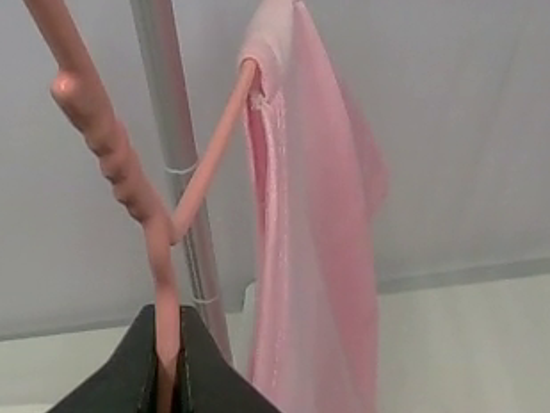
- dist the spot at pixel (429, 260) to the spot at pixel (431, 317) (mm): 65
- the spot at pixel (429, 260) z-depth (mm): 796
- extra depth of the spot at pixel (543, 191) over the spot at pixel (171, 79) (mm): 377
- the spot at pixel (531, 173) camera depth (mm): 721
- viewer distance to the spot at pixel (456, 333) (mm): 750
